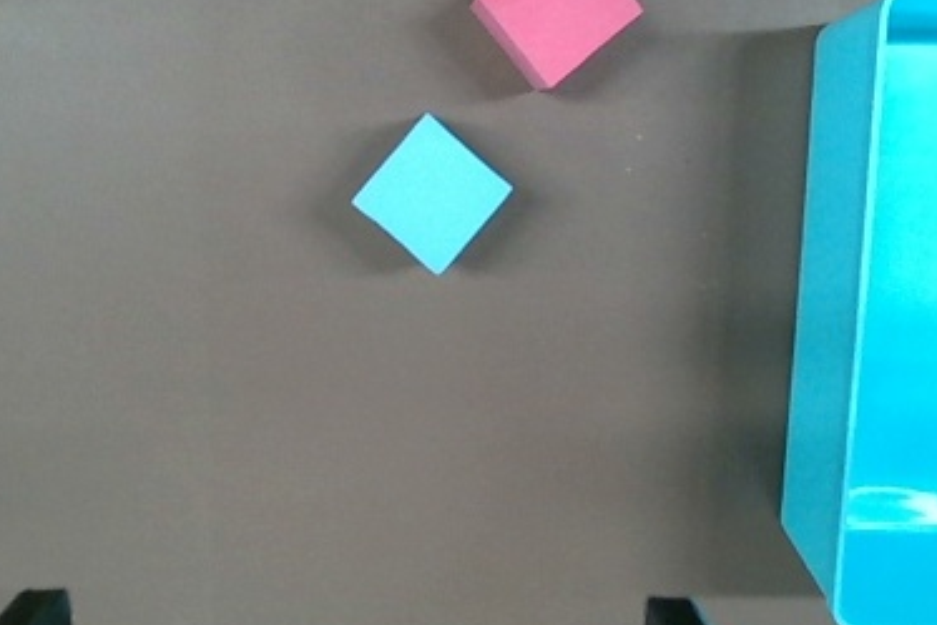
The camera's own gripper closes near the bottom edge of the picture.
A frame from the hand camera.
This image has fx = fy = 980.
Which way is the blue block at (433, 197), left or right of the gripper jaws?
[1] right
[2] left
[1]
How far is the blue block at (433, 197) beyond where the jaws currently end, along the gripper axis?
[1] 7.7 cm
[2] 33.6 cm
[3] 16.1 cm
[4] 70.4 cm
[2]
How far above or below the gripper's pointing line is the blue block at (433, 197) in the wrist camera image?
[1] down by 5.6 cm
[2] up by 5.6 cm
[2]
